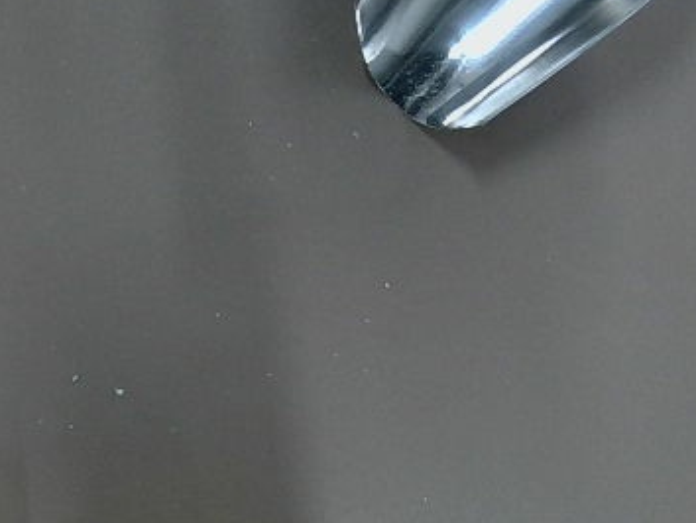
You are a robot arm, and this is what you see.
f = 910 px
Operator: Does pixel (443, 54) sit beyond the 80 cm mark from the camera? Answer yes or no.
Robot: No
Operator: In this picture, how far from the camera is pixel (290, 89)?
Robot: 37.9 cm
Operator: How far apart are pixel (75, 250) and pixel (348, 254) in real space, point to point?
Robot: 11.5 cm
